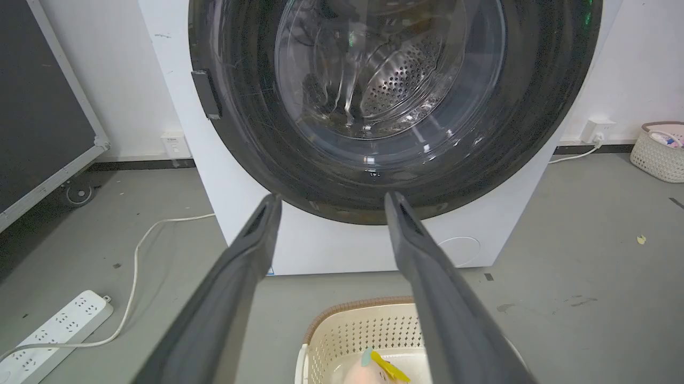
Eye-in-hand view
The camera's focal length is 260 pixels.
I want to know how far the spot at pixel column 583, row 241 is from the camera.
28 inches.
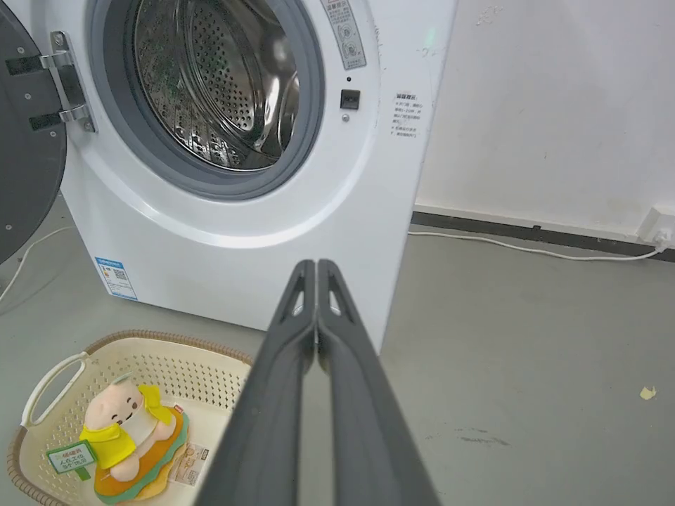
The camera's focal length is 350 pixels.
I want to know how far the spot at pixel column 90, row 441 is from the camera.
16 inches.
